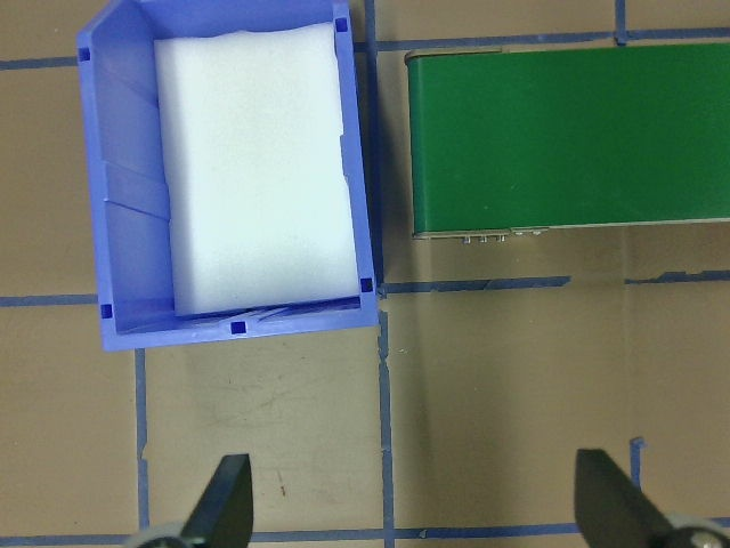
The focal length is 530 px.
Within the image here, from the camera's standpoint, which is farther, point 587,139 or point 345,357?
point 345,357

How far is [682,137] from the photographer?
1.423 ft

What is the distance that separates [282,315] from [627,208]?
294 mm

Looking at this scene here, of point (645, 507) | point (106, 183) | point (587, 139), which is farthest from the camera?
point (587, 139)

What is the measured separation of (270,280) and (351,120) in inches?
6.82

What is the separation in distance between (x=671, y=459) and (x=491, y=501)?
177 millimetres

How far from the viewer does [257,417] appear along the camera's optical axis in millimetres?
518

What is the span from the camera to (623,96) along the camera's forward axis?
436mm

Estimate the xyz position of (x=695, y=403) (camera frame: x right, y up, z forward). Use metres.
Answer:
(0.312, -0.123, 0.504)

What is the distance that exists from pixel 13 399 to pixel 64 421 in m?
0.058

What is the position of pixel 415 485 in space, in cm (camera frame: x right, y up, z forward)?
(4.5, -20.5, 51.1)

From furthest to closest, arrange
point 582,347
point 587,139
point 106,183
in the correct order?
point 582,347, point 587,139, point 106,183

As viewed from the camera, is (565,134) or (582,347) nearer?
(565,134)

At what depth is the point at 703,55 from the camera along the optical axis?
43.4 cm

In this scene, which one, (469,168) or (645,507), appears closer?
(645,507)

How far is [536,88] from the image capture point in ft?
1.435

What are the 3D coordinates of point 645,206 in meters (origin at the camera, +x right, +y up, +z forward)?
(0.226, 0.056, 0.433)

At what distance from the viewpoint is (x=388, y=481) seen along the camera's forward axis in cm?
51.2

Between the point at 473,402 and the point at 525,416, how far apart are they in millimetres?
51

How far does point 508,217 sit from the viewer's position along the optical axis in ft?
1.430

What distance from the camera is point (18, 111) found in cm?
53.1

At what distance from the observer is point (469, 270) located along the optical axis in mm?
513

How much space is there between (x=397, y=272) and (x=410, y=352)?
0.258 ft
